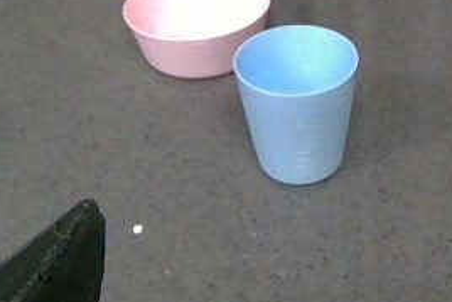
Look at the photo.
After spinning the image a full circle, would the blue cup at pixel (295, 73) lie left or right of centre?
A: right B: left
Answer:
A
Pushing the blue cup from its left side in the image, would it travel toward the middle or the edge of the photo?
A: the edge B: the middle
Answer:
A
